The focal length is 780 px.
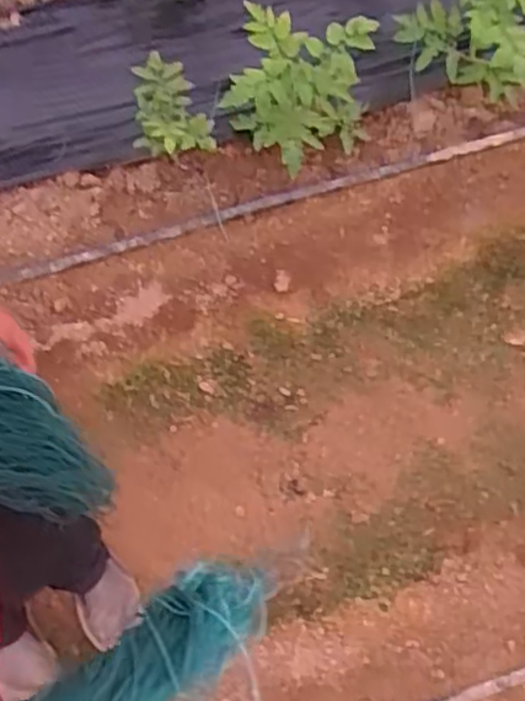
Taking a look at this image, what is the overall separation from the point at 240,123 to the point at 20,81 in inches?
18.53

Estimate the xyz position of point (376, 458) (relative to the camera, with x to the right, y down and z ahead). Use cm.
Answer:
(21.4, 20.2, 144.0)

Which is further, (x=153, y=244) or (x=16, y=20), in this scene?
(x=16, y=20)

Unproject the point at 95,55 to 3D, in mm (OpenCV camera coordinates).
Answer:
(-331, -582, 1573)

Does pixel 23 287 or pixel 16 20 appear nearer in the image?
pixel 23 287

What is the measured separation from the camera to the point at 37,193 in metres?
1.460

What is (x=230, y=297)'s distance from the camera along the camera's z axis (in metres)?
1.398

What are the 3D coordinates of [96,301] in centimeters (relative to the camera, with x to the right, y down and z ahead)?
(-29.1, -8.4, 137.2)

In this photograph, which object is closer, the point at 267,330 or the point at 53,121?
the point at 267,330

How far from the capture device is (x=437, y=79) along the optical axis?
5.073 ft

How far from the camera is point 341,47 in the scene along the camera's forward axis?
4.304ft

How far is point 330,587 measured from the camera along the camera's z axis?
4.322ft

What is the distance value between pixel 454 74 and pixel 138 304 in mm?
758

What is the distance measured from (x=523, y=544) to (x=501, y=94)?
85.5 cm

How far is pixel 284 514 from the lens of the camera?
1.394m

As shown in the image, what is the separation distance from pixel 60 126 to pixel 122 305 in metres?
0.441

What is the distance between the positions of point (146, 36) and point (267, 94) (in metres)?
0.393

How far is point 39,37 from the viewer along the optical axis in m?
1.569

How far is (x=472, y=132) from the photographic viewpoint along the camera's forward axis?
1.541m

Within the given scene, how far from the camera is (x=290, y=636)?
4.115 feet

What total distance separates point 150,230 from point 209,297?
0.565 ft
